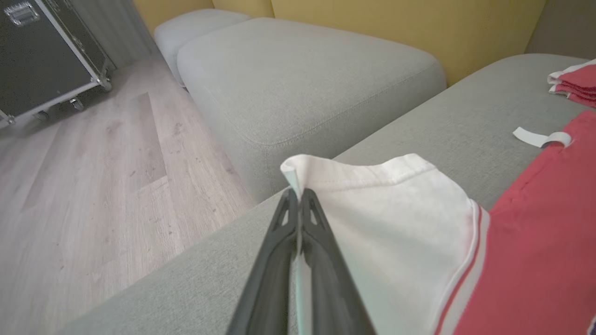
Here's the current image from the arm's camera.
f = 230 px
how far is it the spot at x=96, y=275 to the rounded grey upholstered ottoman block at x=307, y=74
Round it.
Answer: About 0.89 m
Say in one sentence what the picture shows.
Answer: The picture shows a gripper pinching white cloth next to red cloth on grey upholstered seating, with a wheeled black case in the background.
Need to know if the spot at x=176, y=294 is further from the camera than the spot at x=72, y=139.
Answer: No
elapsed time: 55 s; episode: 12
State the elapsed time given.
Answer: 55 s
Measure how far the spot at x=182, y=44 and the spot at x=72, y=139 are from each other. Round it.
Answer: About 1.01 m
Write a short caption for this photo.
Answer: Gripper pinching white fabric on a grey sofa
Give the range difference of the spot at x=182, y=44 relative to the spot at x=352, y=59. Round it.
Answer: About 0.62 m
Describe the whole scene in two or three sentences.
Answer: A dark two-fingered gripper holds up the edge of a white piece of fabric, which lies beside red fabric on a grey upholstered surface. Behind it are more rounded grey seat sections with mustard-yellow backs. On the left, a black case with metal edges and wheels stands on a pale wood-look floor.
